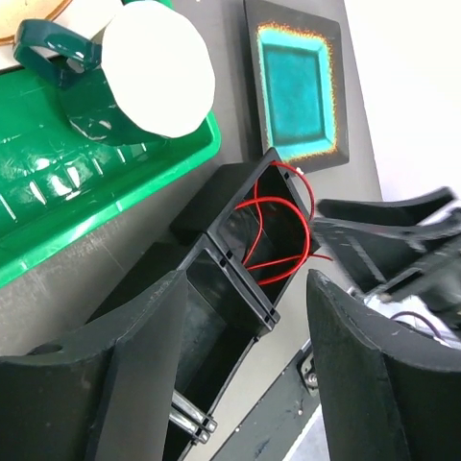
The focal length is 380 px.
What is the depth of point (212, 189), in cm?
39.0
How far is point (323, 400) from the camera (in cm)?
11.3
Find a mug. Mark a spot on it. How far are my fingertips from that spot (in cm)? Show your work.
Where the fingertips would meet: at (244, 279), depth ≈ 14.9 cm
Mug: at (137, 86), depth ≈ 22.8 cm
Ahead = object depth - fingertip depth = 22.8 - 14.9 = 7.9 cm
Right of the fingertips ≈ -6.5 cm
Down from the fingertips ≈ -10.7 cm
Distance = √(ahead² + right² + down²) = √(7.9² + (-6.5)² + (-10.7)²) = 14.8 cm
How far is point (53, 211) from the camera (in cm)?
29.9
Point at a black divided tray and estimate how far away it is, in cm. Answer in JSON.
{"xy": [210, 213], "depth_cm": 34.6}
